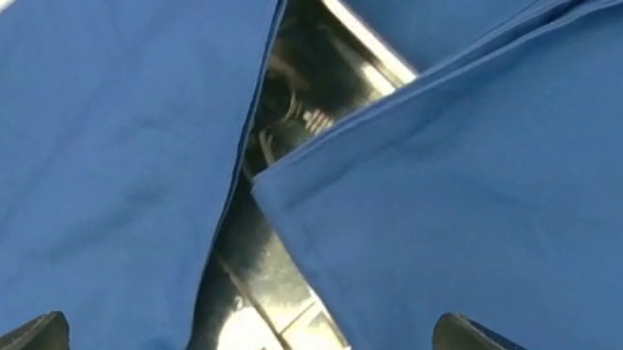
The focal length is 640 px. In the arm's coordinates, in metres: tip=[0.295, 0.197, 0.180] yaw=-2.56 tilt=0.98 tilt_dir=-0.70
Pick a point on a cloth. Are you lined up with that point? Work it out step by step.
Cloth: at (558, 187)
Going straight down, the gripper lands at: (355, 310)
Offset right in the image ~ 0.071 m
Offset up in the image ~ 0.044 m
Image right, in the arm's axes = (cos(yaw), sin(yaw)) = (cos(-2.56), sin(-2.56)) = (-0.836, -0.549)
Image up, in the arm's axes = (-sin(yaw), cos(yaw)) = (0.549, -0.836)
Move = offset right * image right + offset up * image up = 0.071 * (-0.836, -0.549) + 0.044 * (0.549, -0.836) = (-0.035, -0.076) m
Target = tip + move = (0.295, 0.197) + (-0.035, -0.076) = (0.260, 0.121) m
Length of the move = sqrt((-0.035)**2 + (-0.076)**2) = 0.084 m
Lined up (within 0.02 m)? 0.084 >= 0.02, so no
